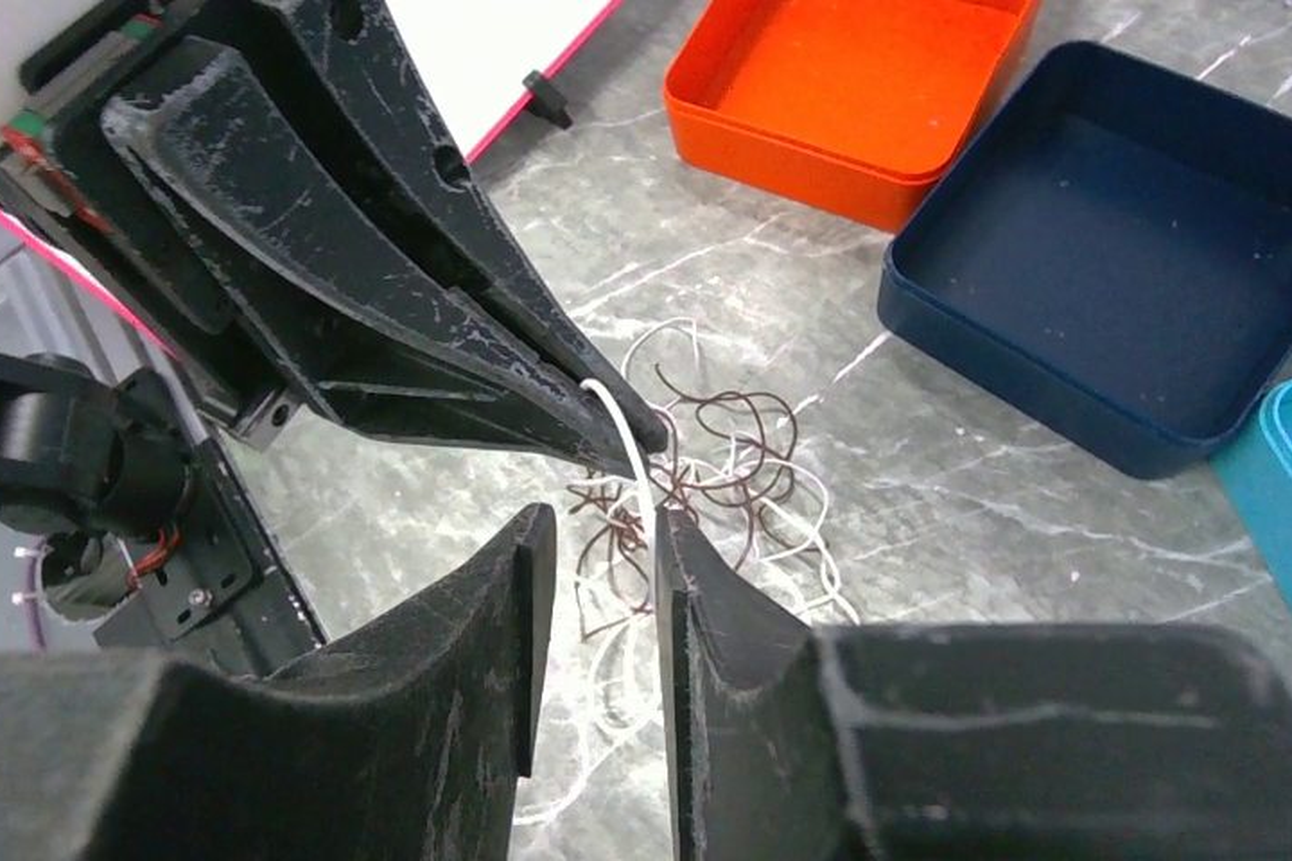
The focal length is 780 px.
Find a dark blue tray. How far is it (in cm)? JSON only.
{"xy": [1120, 259], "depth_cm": 44.2}
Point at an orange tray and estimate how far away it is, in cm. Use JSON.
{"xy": [829, 94], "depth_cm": 52.0}
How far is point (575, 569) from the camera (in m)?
0.451
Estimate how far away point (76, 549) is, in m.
0.514
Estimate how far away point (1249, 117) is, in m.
0.402
